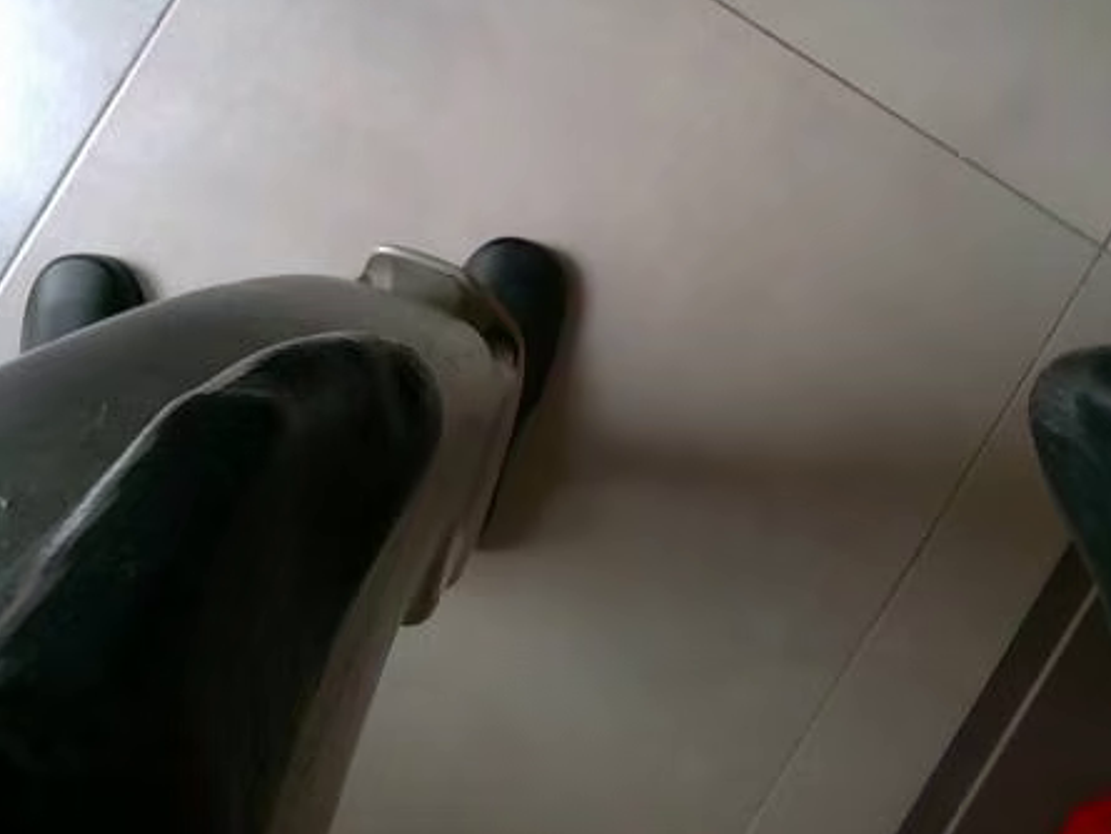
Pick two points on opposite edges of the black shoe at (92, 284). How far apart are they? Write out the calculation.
True size ≈ 6.7 cm
Endpoints: (25, 312), (129, 269)
Apparent size = √((129 − 25)² + (312 − 269)²) = 113 px
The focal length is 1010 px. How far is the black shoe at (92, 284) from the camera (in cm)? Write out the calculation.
Distance = focal length × true size ÷ apparent size = 1010 × 6.7 ÷ 113 = 59.9 cm
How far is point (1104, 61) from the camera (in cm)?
65.2
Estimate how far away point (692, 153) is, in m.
0.632
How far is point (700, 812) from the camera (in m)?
0.663
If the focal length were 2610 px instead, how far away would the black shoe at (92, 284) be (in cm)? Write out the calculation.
Distance = focal length × true size ÷ apparent size = 2610 × 6.7 ÷ 113 = 154.8 cm
